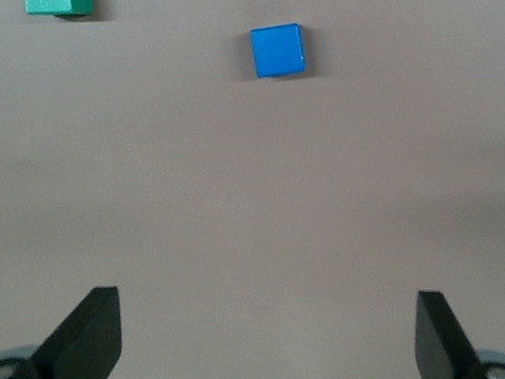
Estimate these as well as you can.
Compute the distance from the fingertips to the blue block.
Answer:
376 millimetres
